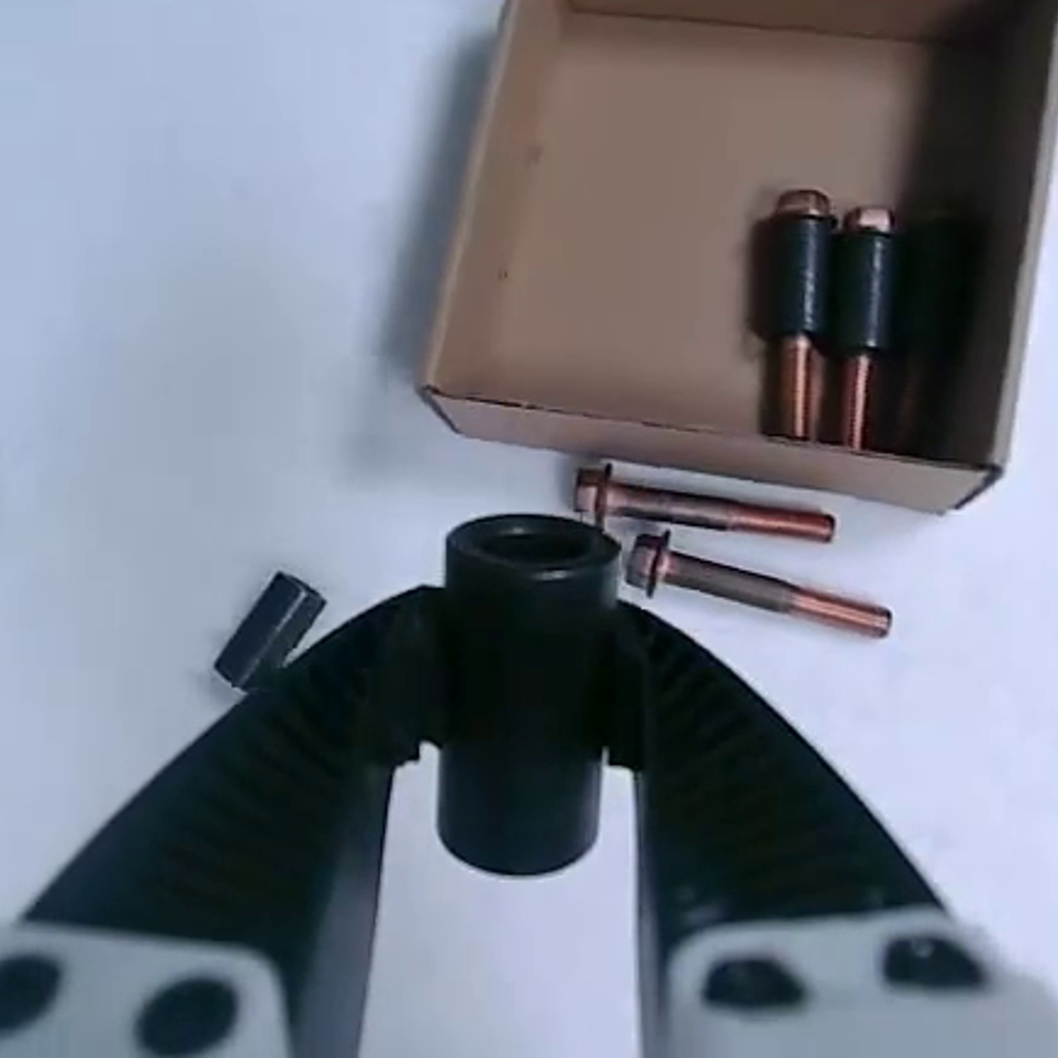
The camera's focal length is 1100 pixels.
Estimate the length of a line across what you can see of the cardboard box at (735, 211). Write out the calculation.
True span ~ 14.7 cm
Edges: (467, 171), (1036, 256)
Span in the image = sqrt((1036 - 467)**2 + (256 - 171)**2) = 575 px
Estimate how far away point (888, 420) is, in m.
0.312
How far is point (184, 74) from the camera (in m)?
0.378
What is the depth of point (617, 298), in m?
0.334
